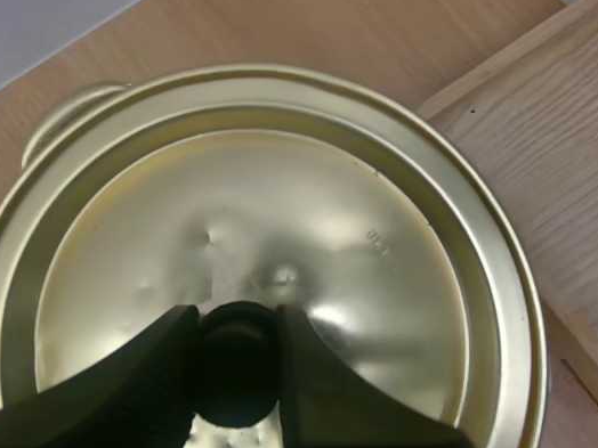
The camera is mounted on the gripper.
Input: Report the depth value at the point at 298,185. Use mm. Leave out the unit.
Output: 142
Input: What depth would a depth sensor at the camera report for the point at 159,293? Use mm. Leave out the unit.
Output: 140
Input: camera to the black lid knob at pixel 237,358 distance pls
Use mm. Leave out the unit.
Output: 108
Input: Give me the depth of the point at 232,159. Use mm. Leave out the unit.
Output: 142
